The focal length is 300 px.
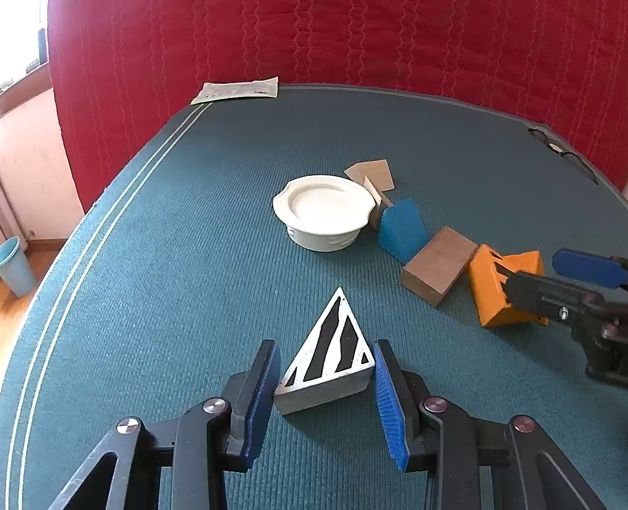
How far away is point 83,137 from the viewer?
0.566 m

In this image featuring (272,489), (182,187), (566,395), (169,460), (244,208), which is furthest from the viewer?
(182,187)

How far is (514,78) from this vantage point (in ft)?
1.562

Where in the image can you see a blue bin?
[12,265]

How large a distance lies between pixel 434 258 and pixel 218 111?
1.243 ft

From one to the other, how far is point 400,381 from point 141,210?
0.237 meters

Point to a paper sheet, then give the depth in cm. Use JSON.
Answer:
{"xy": [237, 90], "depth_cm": 45.9}

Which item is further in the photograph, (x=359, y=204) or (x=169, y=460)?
(x=359, y=204)

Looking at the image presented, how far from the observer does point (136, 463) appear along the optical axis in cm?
5.1

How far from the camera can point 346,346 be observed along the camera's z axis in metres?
0.114

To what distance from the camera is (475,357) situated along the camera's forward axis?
14.0 cm

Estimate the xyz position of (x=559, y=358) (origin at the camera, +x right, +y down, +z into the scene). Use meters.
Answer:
(0.153, 0.063, 0.134)

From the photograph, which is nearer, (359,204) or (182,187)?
(359,204)

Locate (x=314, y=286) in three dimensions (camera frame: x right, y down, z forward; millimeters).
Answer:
(0, 18, 174)

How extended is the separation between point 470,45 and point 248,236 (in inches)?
23.92

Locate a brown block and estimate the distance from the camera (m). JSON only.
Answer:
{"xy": [439, 262], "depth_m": 0.171}

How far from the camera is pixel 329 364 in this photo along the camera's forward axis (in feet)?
0.356

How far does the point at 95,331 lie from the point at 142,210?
119 mm

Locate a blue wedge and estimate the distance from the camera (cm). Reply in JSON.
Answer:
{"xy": [402, 229], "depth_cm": 18.8}

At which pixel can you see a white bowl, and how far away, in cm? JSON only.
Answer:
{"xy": [321, 211], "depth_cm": 19.3}

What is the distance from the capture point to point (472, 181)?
0.276m

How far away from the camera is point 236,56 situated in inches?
19.15

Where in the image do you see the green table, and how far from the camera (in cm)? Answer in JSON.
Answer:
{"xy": [179, 268], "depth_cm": 18.1}
